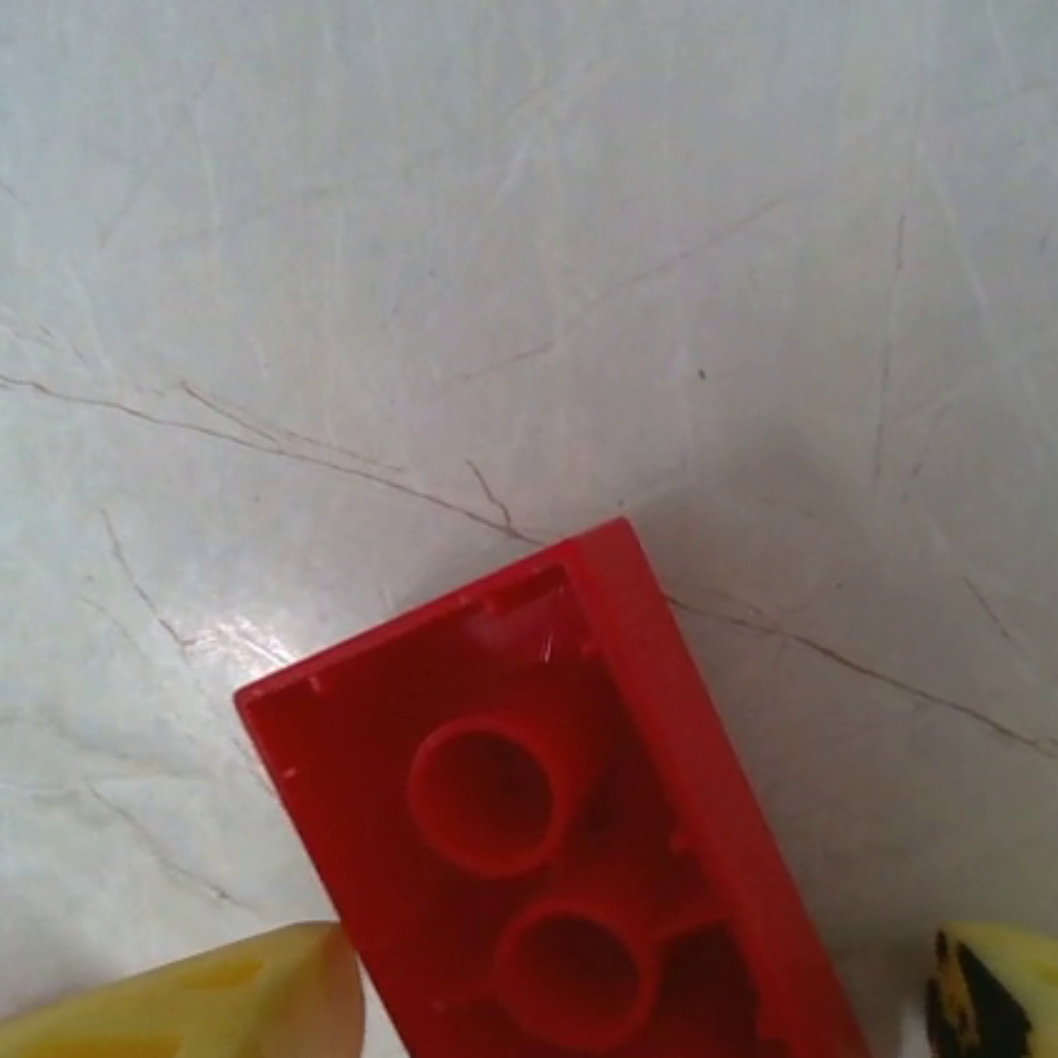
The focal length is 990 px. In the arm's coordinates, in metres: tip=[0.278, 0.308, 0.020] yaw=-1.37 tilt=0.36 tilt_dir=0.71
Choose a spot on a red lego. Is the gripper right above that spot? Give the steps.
Red lego: at (516, 789)
Going straight down, the gripper lands at: (644, 974)
Offset right in the picture ≈ -0.009 m
Offset up in the picture ≈ 0.020 m
Picture right, in the arm's axes = (cos(yaw), sin(yaw)) = (cos(-1.37), sin(-1.37)) = (0.199, -0.980)
Picture up, in the arm's axes = (-sin(yaw), cos(yaw)) = (0.980, 0.199)
Move = offset right × picture right + offset up × picture up = -0.009 × (0.199, -0.980) + 0.020 × (0.980, 0.199) = (0.018, 0.013) m
New position = tip + move = (0.278, 0.308) + (0.018, 0.013) = (0.296, 0.321) m
Length of the move = √(0.018² + 0.013²) = 0.022 m
Lined up (within 0.02 m)? 0.022 ≥ 0.02, so no
